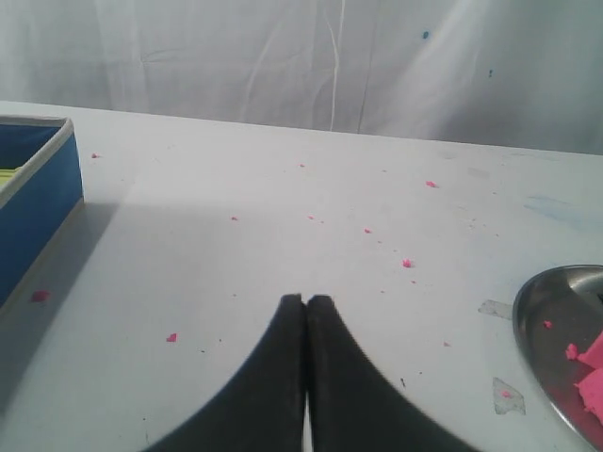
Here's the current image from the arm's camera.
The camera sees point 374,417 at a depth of 6.7 cm.
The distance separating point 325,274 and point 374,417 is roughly 35.2 cm.
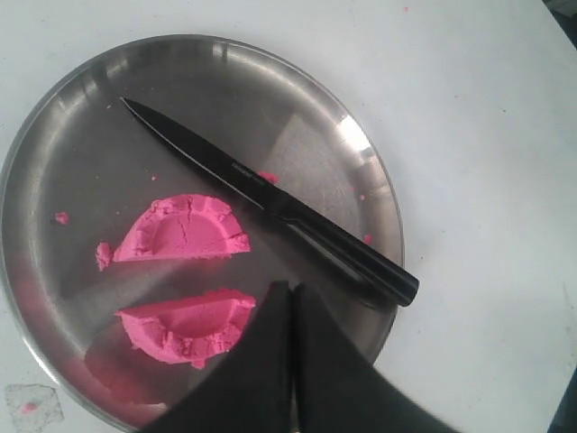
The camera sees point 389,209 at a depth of 34.4 cm.
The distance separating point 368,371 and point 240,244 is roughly 19.2 cm.
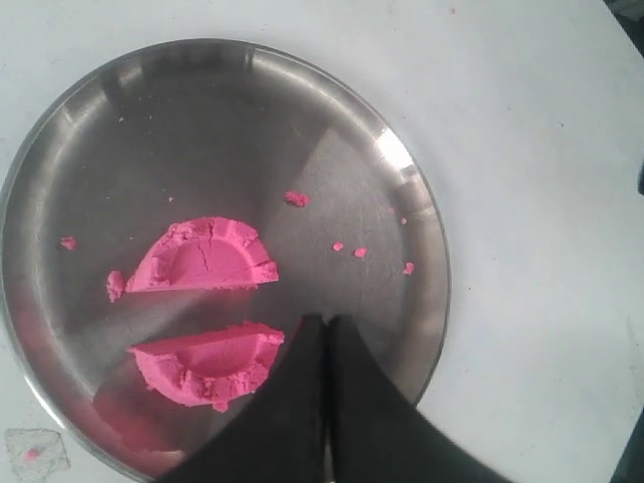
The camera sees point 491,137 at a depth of 42.1 cm.
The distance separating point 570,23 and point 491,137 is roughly 22.1 cm.
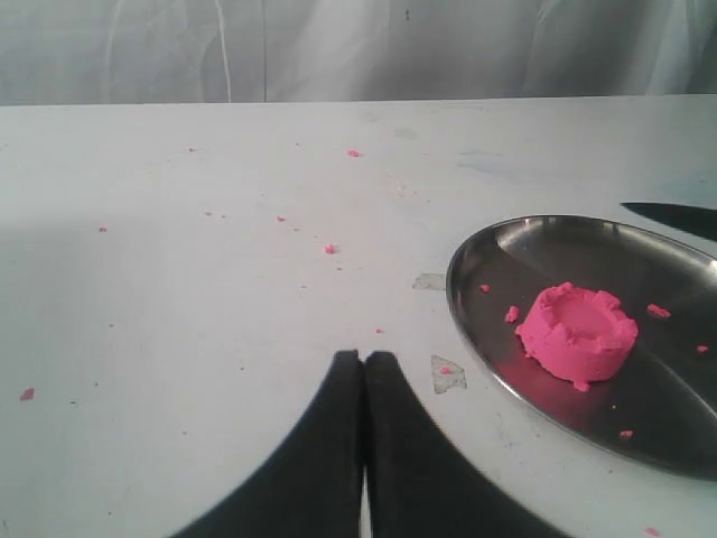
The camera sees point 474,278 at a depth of 42.4 cm.
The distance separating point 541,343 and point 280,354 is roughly 16.3 cm.
